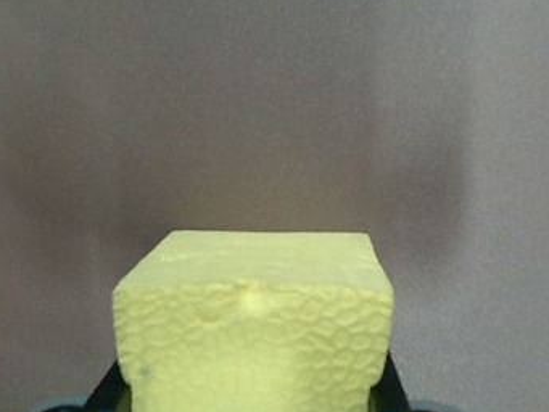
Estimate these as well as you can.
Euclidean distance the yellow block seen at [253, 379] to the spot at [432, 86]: 10.0 centimetres
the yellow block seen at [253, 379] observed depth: 13.2 centimetres
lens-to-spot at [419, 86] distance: 18.0 centimetres
